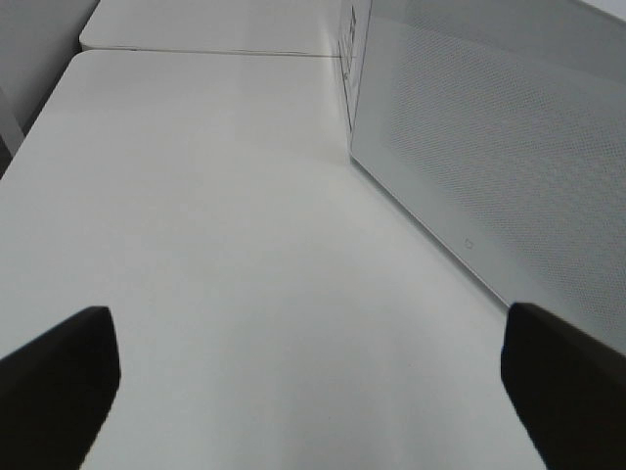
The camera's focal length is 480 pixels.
- measured depth of the point at (15, 396): 8.1 cm
- the point at (525, 109) depth estimate: 32.5 cm
- extra camera distance the point at (24, 164) compared to the point at (374, 368): 14.5 cm
- nearer to lens (the point at (190, 343) / the point at (107, 131)): the point at (190, 343)
- the point at (24, 164) to the point at (333, 275) straight line: 35.2 cm
- camera range to the point at (333, 275): 43.1 cm
